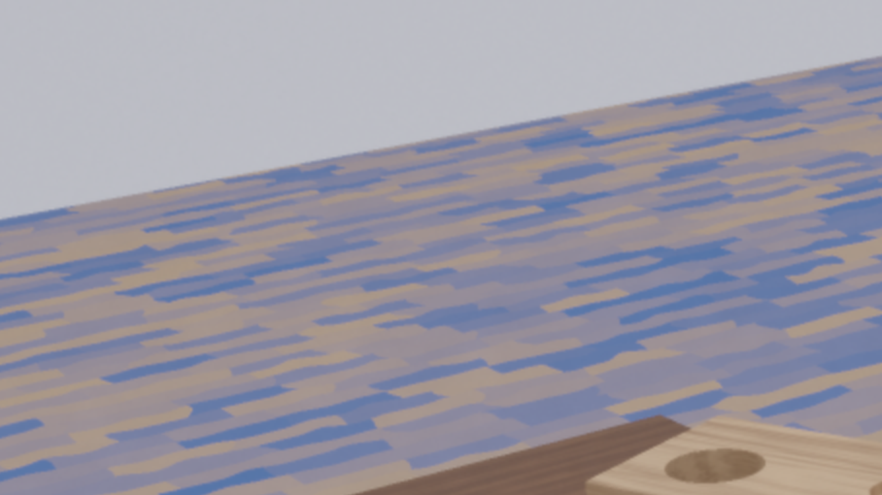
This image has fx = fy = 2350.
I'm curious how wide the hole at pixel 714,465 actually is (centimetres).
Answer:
3 centimeters
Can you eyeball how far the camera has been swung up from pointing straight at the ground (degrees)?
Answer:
76 degrees
